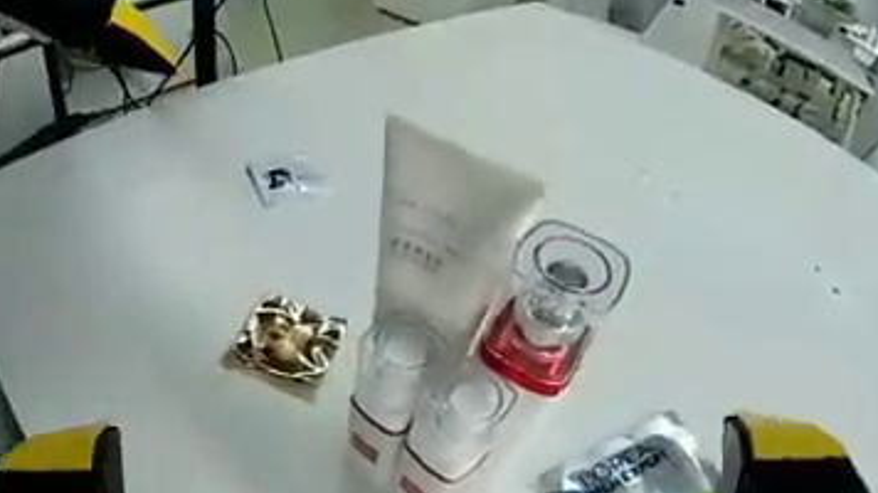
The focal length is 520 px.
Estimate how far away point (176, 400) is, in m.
0.261
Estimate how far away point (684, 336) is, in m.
0.359
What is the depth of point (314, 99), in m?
0.570
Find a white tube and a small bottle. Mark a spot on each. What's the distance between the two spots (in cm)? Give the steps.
White tube: pixel (457, 215), depth ≈ 17.6 cm
Small bottle: pixel (403, 346), depth ≈ 18.2 cm
Gap across the image ≈ 5.1 cm
Depth gap = 18.2 - 17.6 = 0.6 cm
Total distance = √(gap across the image² + depth gap²) = √(5.1² + 0.6²) = 5.1 cm
